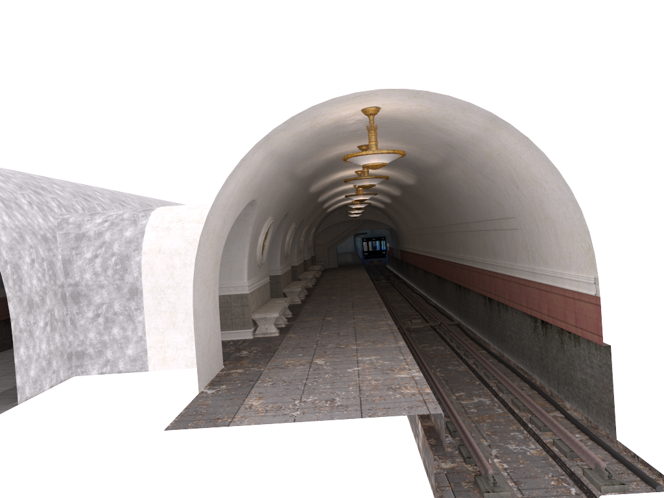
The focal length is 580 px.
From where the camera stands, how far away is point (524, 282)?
11.2 metres

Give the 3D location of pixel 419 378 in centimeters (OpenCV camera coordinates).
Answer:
(122, 179, 798)

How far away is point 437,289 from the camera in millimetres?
23275

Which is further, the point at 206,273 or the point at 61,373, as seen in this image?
the point at 61,373

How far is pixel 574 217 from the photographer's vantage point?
26.8 ft

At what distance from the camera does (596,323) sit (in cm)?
801

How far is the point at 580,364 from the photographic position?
8.98 metres

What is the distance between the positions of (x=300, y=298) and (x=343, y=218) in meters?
17.6

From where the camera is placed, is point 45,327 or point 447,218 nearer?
point 45,327

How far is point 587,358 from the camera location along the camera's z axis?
28.4 ft

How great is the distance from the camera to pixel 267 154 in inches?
353

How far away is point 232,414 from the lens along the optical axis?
690cm

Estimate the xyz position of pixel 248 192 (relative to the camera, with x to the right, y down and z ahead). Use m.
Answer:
(-1.43, -0.97, 9.86)

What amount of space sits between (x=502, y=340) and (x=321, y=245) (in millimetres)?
25494

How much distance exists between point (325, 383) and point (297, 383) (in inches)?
16.2

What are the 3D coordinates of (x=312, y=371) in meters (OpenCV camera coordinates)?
(-0.31, 1.89, 8.87)

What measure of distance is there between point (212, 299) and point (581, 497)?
19.0 ft

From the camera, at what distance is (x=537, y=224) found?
9823 millimetres

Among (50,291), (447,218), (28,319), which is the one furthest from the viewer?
(447,218)

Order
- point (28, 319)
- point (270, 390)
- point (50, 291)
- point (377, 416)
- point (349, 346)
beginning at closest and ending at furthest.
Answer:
point (377, 416)
point (270, 390)
point (28, 319)
point (50, 291)
point (349, 346)

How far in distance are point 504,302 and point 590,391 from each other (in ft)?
13.8

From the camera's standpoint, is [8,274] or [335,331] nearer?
[8,274]

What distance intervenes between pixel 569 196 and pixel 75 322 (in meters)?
8.07
